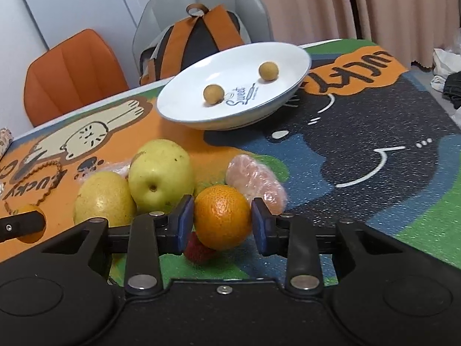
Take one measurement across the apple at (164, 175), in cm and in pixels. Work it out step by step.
Real size ≈ 5.5 cm
Opposite edges: (127, 182), (193, 170)
Apparent size = √((193 - 127)² + (182 - 170)²) = 67 px
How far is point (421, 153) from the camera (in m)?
0.196
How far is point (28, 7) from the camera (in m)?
0.997
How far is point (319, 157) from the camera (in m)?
0.238
